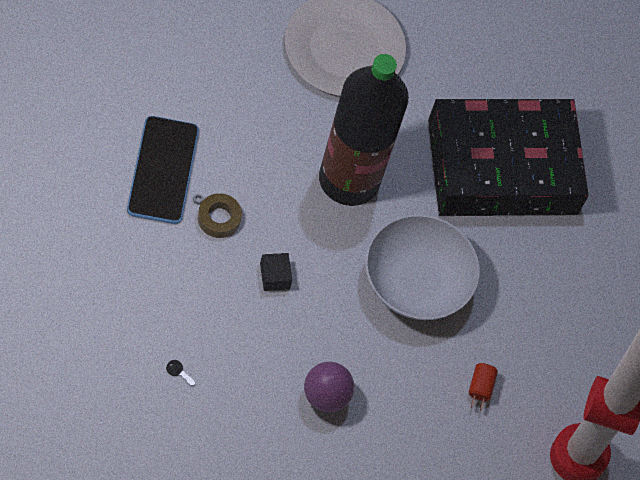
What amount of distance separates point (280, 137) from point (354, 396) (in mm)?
401

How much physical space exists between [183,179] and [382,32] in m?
0.385

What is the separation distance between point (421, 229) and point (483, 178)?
112 millimetres

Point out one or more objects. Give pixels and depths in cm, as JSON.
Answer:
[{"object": "plate", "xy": [341, 40], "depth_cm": 293.5}, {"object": "charger", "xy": [482, 382], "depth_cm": 270.3}]

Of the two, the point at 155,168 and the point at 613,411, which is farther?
the point at 155,168

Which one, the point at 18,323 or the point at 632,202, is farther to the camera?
the point at 632,202

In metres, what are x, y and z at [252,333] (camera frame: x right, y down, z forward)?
(-0.091, 0.126, 2.716)

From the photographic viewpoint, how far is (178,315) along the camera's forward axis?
2713 millimetres

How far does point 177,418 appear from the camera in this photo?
8.688ft

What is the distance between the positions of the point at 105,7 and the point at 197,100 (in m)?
0.199

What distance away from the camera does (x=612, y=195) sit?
2.885m

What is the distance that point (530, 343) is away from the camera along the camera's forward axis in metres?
2.764

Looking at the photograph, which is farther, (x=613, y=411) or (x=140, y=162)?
(x=140, y=162)

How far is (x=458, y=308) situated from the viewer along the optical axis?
2.718 meters

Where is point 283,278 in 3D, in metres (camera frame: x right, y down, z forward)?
(-0.049, 0.052, 2.726)

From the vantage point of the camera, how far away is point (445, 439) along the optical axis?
2.685 meters

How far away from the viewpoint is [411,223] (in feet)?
9.121

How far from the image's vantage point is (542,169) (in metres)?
2.817
